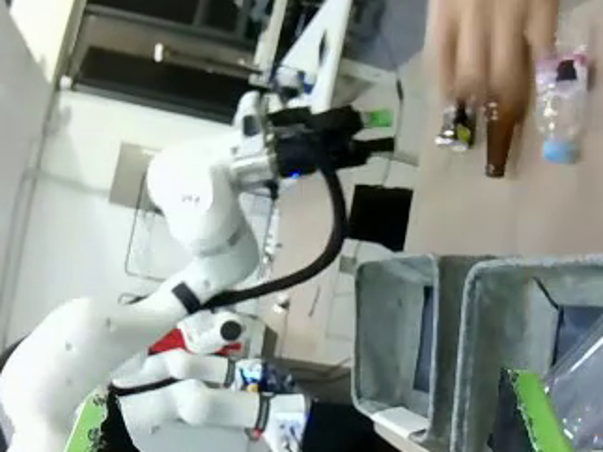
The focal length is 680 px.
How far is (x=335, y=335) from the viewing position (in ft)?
6.88

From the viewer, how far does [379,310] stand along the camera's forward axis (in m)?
1.00

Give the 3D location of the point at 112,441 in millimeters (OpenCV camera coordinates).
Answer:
(-36, 41, 122)

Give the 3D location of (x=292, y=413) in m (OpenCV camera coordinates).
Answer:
(-0.026, 0.531, 1.884)

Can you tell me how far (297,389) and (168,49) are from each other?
4121 millimetres

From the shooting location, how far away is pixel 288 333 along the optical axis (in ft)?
7.30

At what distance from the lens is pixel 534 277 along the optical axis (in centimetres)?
65.8

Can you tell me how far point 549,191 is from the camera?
0.74 meters

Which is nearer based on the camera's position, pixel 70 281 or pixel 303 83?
pixel 303 83

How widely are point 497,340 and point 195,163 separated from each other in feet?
1.47

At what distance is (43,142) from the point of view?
16.916ft

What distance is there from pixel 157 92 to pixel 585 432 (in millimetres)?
5214

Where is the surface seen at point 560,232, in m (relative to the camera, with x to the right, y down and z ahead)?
(0.282, 0.006, 0.706)

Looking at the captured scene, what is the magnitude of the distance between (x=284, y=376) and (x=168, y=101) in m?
3.86

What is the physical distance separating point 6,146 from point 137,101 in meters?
1.41

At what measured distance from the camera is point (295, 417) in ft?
6.07

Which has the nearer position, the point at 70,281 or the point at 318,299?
the point at 318,299

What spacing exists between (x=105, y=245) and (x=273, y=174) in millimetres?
4629

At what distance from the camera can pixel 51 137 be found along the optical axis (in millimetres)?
5178

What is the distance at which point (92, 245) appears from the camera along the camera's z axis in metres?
5.24
